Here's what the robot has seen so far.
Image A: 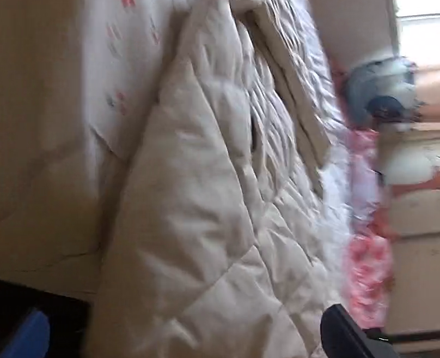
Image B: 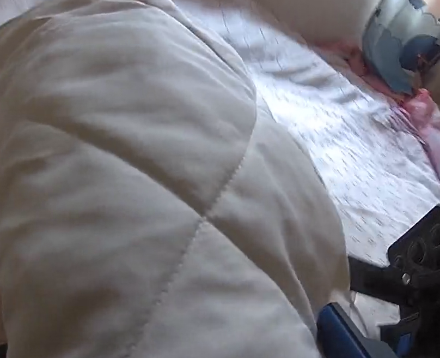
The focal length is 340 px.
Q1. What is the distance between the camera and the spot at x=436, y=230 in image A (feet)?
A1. 5.7 feet, roughly.

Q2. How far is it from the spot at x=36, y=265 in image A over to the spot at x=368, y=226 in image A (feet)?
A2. Somewhere around 4.8 feet.

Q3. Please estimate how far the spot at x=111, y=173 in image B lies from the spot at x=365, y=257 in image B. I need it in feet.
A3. They're about 1.5 feet apart.

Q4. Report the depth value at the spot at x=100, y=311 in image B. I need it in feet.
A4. About 0.2 feet from the camera.

